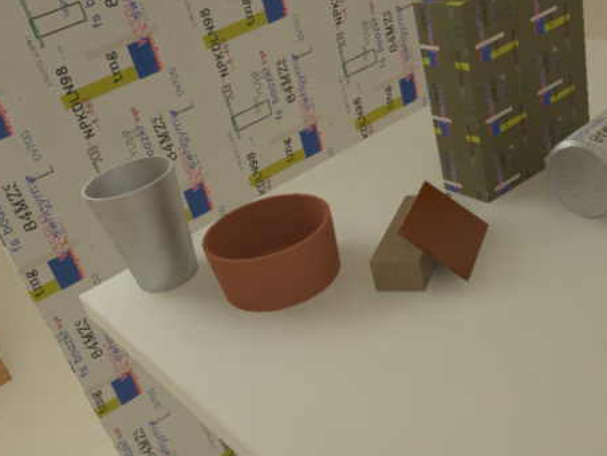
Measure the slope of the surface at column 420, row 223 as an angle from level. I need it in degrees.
Approx. 43 deg.
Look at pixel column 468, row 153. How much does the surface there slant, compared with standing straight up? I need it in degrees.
Approx. 0 deg.
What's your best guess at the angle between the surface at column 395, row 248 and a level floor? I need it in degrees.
Approx. 0 deg.
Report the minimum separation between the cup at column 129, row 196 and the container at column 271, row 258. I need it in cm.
Approx. 3.4 centimeters.
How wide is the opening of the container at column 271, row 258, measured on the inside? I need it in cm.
Approx. 11.2 centimeters.
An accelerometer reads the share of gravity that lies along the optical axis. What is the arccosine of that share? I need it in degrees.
Approx. 63 deg.
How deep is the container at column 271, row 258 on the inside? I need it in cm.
Approx. 5.2 centimeters.
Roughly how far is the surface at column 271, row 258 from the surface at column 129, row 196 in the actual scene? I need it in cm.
Approx. 14.8 centimeters.
